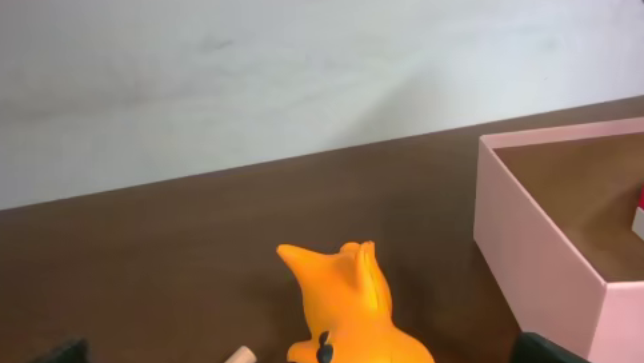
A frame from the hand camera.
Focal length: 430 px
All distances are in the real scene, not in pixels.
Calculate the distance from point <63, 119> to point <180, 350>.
0.400 meters
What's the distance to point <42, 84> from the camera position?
0.549 meters
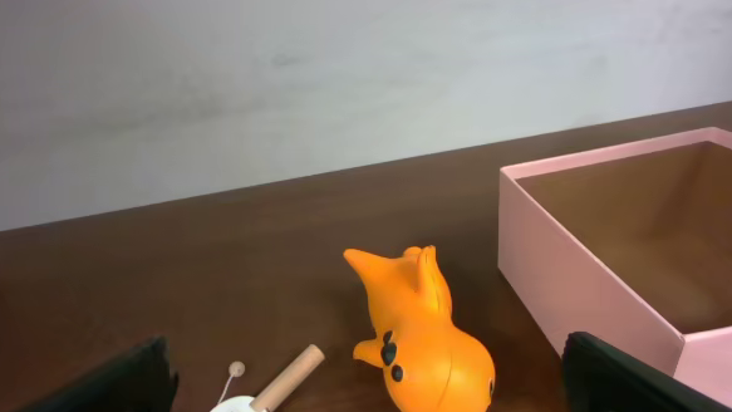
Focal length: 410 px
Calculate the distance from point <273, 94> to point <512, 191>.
0.387 meters
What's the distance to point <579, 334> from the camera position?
0.089 meters
